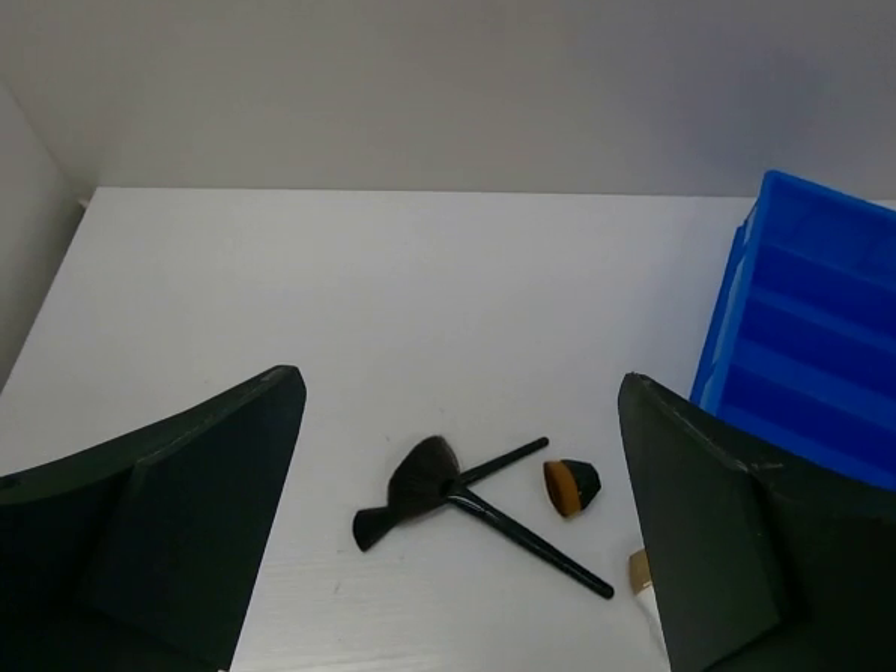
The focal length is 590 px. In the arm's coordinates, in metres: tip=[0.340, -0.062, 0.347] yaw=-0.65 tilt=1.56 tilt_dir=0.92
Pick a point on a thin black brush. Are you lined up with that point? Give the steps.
Thin black brush: at (372, 522)
Going straight down, the gripper lands at: (422, 640)
Error right in the picture ≈ -0.044 m
Error up in the picture ≈ 0.076 m
Picture right, in the arm's axes = (cos(yaw), sin(yaw)) = (cos(-0.65), sin(-0.65)) = (0.796, -0.605)
Picture up, in the arm's axes = (-sin(yaw), cos(yaw)) = (0.605, 0.796)
Move = error right × picture right + error up × picture up = -0.044 × (0.796, -0.605) + 0.076 × (0.605, 0.796) = (0.011, 0.087) m
Goal = tip + move = (0.340, -0.062) + (0.011, 0.087) = (0.351, 0.025) m
Length of the move = √(0.011² + 0.087²) = 0.088 m
Lined up (within 0.02 m)? 0.088 ≥ 0.02, so no
